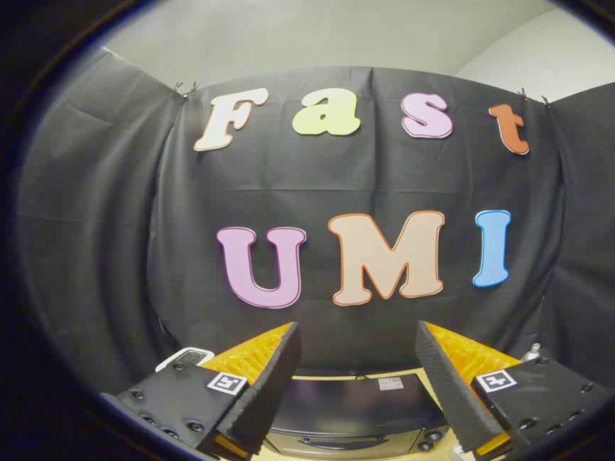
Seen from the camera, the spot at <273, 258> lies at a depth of 72.0 centimetres.
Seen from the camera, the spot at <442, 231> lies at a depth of 64.1 centimetres.
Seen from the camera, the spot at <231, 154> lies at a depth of 75.1 centimetres.
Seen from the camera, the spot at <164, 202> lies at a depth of 79.1 centimetres.
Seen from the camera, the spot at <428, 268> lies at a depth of 64.3 centimetres.
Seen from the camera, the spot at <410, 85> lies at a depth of 66.4 centimetres.
